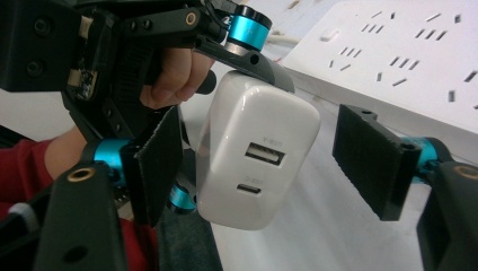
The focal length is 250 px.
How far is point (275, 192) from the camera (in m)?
0.10
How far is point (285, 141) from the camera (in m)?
0.09
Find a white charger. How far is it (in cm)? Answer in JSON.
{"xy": [259, 132], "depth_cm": 9.0}
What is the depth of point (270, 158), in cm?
9.4
